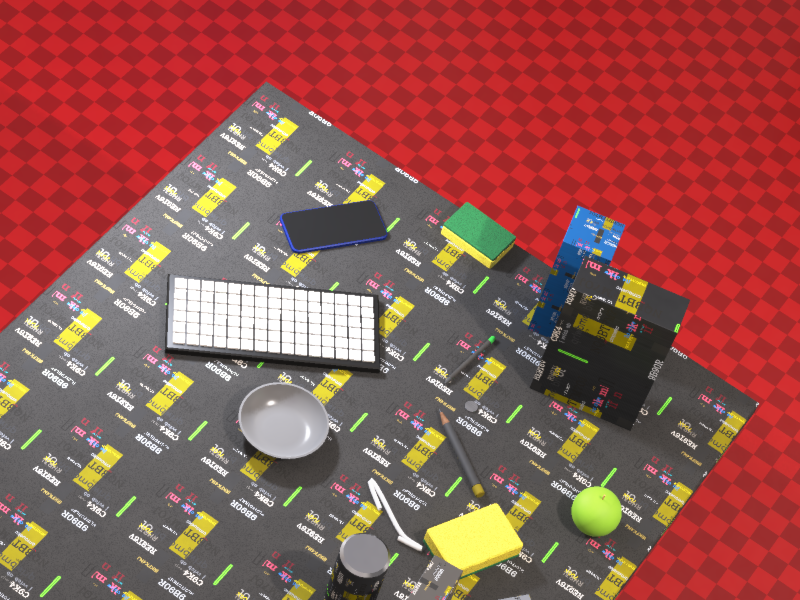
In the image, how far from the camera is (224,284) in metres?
3.603

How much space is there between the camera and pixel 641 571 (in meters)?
4.433

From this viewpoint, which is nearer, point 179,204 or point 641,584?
point 179,204

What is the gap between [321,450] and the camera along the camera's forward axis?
3.488 m

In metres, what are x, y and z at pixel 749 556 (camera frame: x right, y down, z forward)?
(0.613, 0.450, 4.497)

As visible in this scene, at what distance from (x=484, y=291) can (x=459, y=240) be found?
0.087m

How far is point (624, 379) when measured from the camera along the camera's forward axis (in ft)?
11.591

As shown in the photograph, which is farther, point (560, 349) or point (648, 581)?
point (648, 581)

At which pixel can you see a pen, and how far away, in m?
[470, 359], 3.621 m

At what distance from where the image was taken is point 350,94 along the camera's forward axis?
4.962m

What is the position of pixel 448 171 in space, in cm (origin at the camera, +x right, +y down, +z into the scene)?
(9.3, -24.5, 489.3)

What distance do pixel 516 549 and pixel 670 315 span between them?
375 millimetres

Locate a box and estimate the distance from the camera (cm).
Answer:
(609, 343), 348.9 cm

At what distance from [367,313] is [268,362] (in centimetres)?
16.7

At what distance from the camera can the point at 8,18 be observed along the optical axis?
16.092ft

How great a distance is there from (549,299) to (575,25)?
1.677 metres

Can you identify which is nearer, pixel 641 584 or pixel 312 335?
pixel 312 335

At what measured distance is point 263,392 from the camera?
3501 millimetres

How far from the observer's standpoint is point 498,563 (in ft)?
11.257
